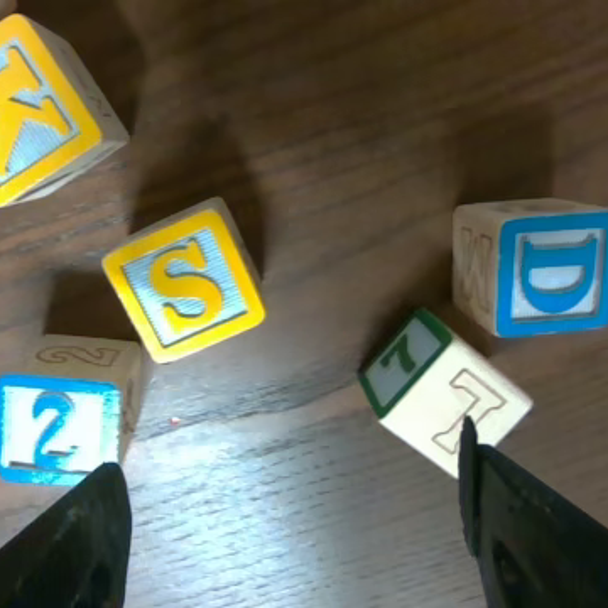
<question>Suppose a half-photo thumbnail must include the cube at (181, 269). Which half, left or right, should it show?</question>
<answer>left</answer>
<question>After spinning the image a half circle, would the cube at (181, 269) lie left or right of centre?</question>
<answer>right</answer>
